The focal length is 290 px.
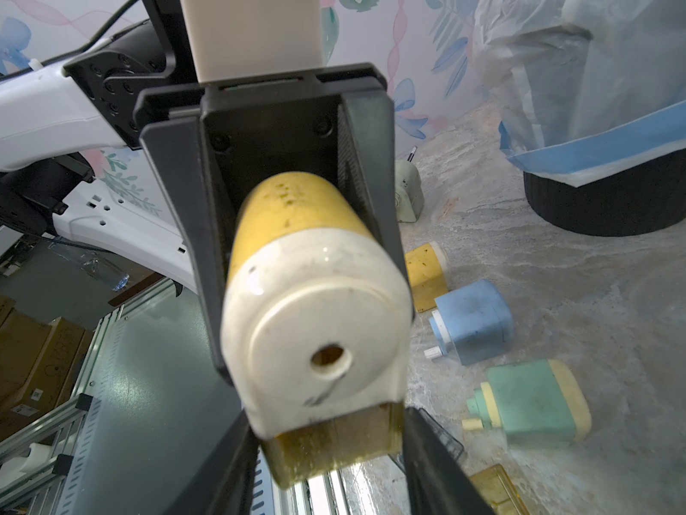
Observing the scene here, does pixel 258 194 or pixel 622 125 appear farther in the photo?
pixel 622 125

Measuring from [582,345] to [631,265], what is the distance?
11.1 centimetres

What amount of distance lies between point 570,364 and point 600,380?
2.6 cm

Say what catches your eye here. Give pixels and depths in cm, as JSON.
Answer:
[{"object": "yellow pencil sharpener", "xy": [315, 312], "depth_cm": 5.9}, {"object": "amber tray", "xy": [334, 450], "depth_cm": 9.1}]

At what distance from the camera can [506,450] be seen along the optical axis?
0.293 meters

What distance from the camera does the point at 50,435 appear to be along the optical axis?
587mm

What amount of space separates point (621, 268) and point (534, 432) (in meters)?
0.231

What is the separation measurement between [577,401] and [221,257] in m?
0.285

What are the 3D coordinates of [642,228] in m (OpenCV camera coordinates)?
(0.349, -0.032, 0.347)

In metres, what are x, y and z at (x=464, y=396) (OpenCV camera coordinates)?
(0.138, 0.149, 0.335)

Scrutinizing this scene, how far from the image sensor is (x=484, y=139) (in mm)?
571

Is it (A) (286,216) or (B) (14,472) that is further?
(B) (14,472)

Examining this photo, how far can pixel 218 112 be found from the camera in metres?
0.099

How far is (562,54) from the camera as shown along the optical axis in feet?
0.832

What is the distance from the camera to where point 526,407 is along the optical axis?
243 millimetres

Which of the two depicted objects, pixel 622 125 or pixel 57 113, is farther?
pixel 622 125

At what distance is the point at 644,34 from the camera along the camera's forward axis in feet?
0.643

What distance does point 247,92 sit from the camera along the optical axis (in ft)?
0.350
